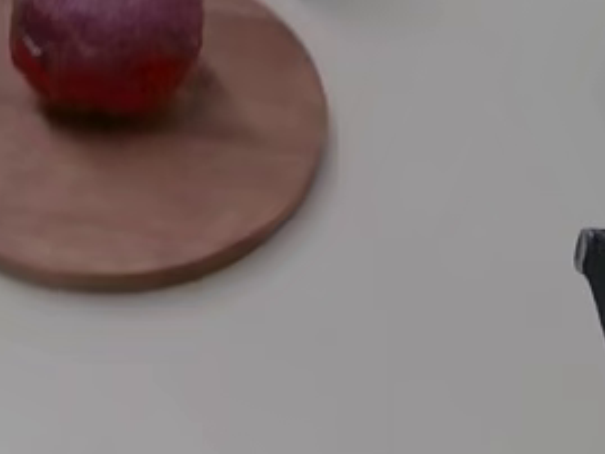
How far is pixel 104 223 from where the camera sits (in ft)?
0.829

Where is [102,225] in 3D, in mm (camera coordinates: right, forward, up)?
(-58, 252, 0)

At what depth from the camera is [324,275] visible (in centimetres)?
26.4

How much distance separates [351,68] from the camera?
32.1 cm

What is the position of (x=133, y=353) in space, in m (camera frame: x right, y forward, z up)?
(-0.046, 0.238, -0.034)

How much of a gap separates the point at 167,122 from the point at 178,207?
0.034 m

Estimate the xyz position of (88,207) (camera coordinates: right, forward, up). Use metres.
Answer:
(-0.063, 0.255, 0.006)

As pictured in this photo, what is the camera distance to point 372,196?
0.286m

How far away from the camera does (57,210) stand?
25.3 cm

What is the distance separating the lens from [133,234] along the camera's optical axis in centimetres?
25.2

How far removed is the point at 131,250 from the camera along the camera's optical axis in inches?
9.81

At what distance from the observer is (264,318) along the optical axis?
252 millimetres

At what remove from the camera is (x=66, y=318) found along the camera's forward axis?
0.792ft
